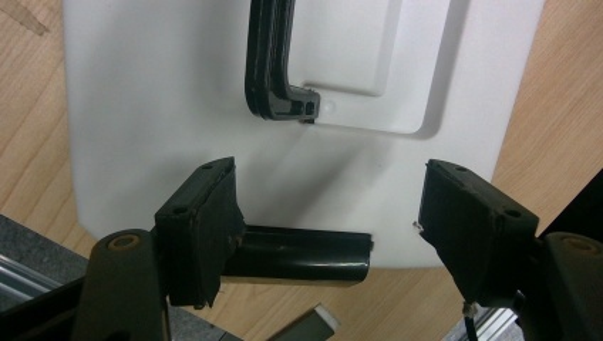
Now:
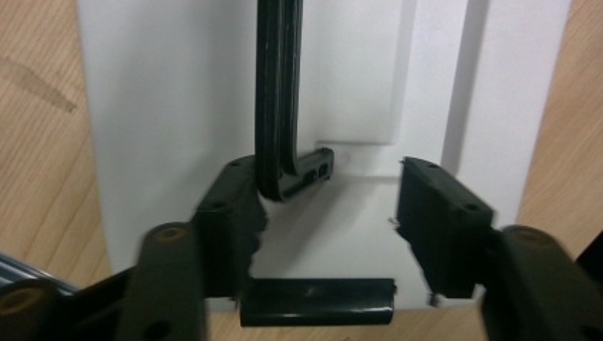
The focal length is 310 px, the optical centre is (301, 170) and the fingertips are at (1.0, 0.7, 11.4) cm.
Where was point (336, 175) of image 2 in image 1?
[321, 122]
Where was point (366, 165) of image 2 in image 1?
[351, 115]
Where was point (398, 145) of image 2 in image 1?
[384, 97]
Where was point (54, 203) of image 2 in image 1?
[15, 137]
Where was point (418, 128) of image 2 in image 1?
[405, 82]
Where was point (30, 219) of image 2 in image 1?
out of view
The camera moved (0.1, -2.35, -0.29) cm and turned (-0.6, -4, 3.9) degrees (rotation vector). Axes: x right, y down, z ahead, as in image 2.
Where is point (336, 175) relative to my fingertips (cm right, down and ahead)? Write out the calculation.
In image 1: (321, 122)
Lens distortion: small
Corrected for the turn = (321, 122) rotated by (0.6, 4, -3.9) degrees = (339, 116)
Disparity in y = 116 − 175 = -59 px
Pixels from centre = 116 − 170 = -54 px
Depth = (focal length × move down − pixels from centre × move ahead) ÷ disparity = (310 × (-2.35) − (-54) × (-0.29)) ÷ (-59) = (-728.5 − 15.66) ÷ (-59) = -744.16 ÷ (-59) = 12.6 cm
Right of the camera = (x − centre x) × depth ÷ focal length = (336 − 301) × 12.6 ÷ 310 = 1.4 cm
Down from the camera = (y − centre y) × depth ÷ focal length = (175 − 170) × 12.6 ÷ 310 = 0.2 cm
From the fingertips = (right, down, depth) − fingertips = (1.4, 0.2, 12.6) − (1.0, 0.7, 11.4) = (0.4, -0.5, 1.2) cm
If I closed now, would that point be between the fingertips? maybe
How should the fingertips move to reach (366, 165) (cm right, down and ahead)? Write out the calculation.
In image 1: (351, 115)
Lens distortion: small
Corrected for the turn = (351, 115) rotated by (0.6, 4, -3.9) degrees = (370, 107)
Disparity in y = 107 − 165 = -58 px
Pixels from centre = 107 − 170 = -63 px
Depth = (focal length × move down − pixels from centre × move ahead) ÷ disparity = (310 × (-2.35) − (-63) × (-0.29)) ÷ (-58) = (-728.5 − 18.27) ÷ (-58) = -746.77 ÷ (-58) = 12.9 cm
Right of the camera = (x − centre x) × depth ÷ focal length = (366 − 301) × 12.9 ÷ 310 = 2.7 cm
Down from the camera = (y − centre y) × depth ÷ focal length = (165 − 170) × 12.9 ÷ 310 = -0.2 cm
From the fingertips = (right, down, depth) − fingertips = (2.7, -0.2, 12.9) − (1.0, 0.7, 11.4) = (1.7, -0.9, 1.5) cm
If I closed now, would that point be between the fingertips? no
